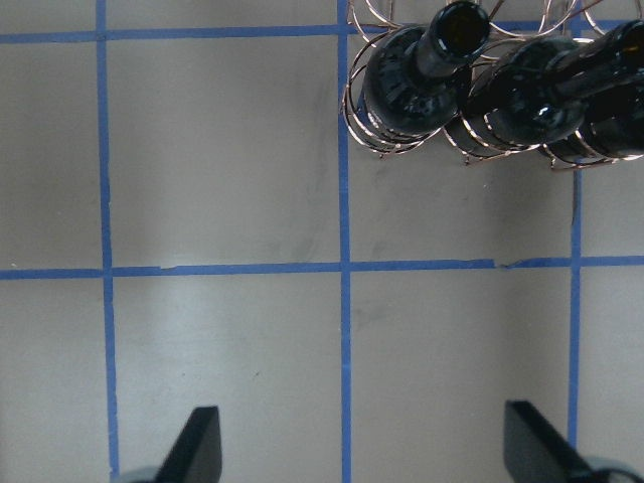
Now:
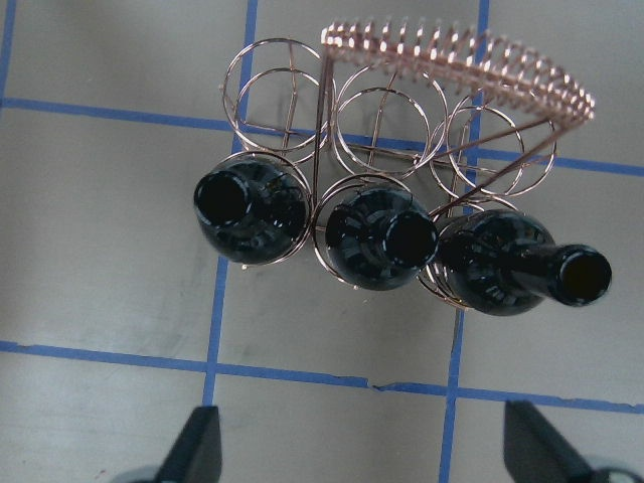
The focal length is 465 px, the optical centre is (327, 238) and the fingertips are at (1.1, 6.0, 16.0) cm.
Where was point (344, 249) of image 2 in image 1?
[514, 104]
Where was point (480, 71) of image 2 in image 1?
out of view
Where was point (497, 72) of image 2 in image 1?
out of view
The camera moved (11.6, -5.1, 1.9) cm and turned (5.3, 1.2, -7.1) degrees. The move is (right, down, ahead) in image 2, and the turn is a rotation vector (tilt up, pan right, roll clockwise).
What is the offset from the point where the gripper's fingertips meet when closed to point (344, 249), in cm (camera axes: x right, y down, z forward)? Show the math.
Same point in image 1: (514, 104)
Lens distortion: small
Corrected for the turn = (514, 104) rotated by (-5.3, -1.2, 7.1) degrees = (511, 173)
Parallax in x = 511 - 344 = 167 px
Pixels from centre = 511 - 327 = 184 px
Depth = (focal length × move right - pixels from centre × move ahead) / parallax = (465 × 11.6 - 184 × 1.9) / 167 = (5394 - 349.6) / 167 = 5044.4 / 167 = 30.2 cm
Right of the camera = (x - centre x) × depth / focal length = (344 - 327) × 30.2 / 465 = 1.1 cm
Down from the camera = (y - centre y) × depth / focal length = (249 - 238) × 30.2 / 465 = 0.7 cm
From the fingertips = (right, down, depth) - fingertips = (1.1, 0.7, 30.2) - (1.1, 6.0, 16.0) = (0.0, -5.3, 14.2) cm
Between the fingers? no
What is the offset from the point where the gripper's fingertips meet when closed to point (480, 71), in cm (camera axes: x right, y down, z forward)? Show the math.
Same point in image 1: out of view, so can't triangulate
Depth by eye ≈ 15.8 cm
Right of the camera = (x - centre x) × depth / focal length = (480 - 327) × 15.8 / 465 = 5.2 cm
Down from the camera = (y - centre y) × depth / focal length = (71 - 238) × 15.8 / 465 = -5.7 cm
From the fingertips = (right, down, depth) - fingertips = (5.2, -5.7, 15.8) - (1.1, 6.0, 16.0) = (4.1, -11.7, -0.2) cm
Between the fingers? no
